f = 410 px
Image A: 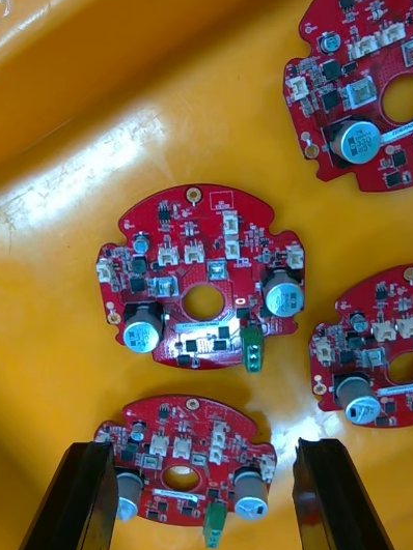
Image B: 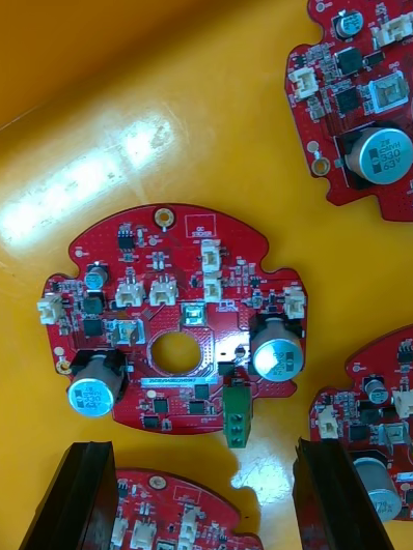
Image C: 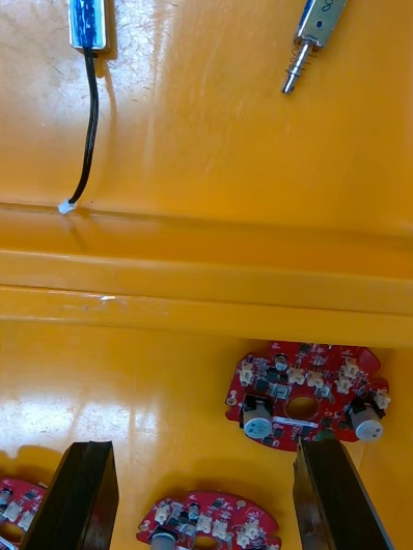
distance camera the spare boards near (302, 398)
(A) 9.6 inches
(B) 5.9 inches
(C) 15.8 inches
(A)
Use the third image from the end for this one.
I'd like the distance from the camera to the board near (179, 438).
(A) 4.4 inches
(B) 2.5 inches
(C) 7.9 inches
(C)
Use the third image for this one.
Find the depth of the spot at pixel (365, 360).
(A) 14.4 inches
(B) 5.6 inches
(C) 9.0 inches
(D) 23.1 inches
(C)
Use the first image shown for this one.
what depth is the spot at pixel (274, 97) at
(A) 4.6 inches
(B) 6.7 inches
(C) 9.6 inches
(B)
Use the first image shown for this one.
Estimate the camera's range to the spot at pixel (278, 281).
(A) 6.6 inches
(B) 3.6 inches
(A)
